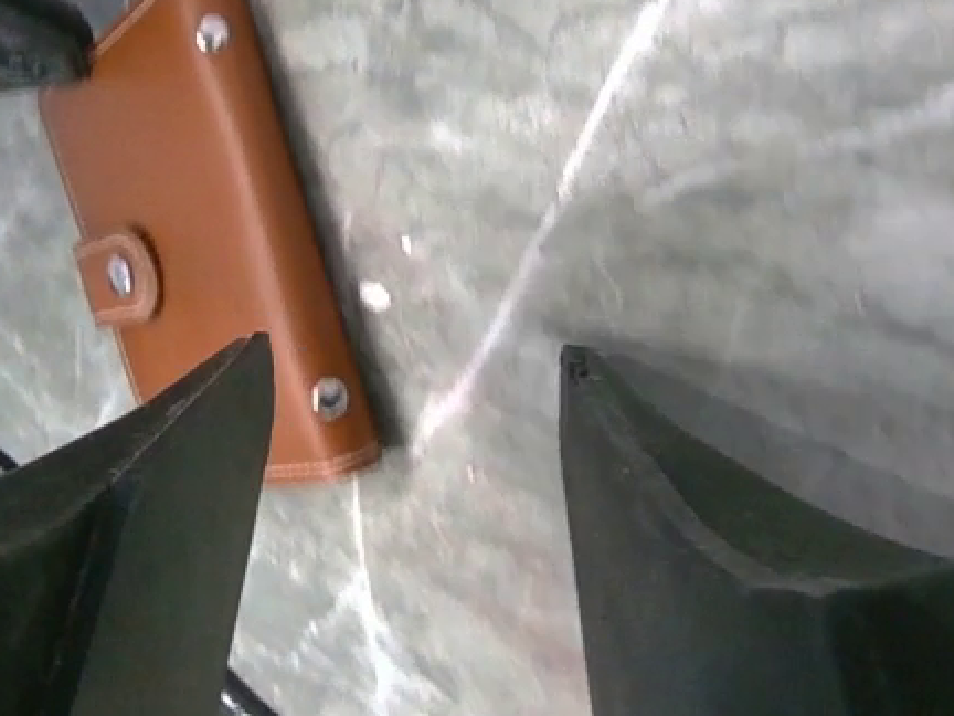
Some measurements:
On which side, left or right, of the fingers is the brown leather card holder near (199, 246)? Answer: To line up with the brown leather card holder near (199, 246), the gripper must shift left.
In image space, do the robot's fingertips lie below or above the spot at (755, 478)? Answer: The robot's fingertips appear above the spot at (755, 478) in the image.
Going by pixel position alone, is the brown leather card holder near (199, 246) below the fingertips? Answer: No.
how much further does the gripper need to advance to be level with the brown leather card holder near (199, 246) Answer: For the fingertips to be even with the brown leather card holder near (199, 246), the arm must advance 1.8 inches.
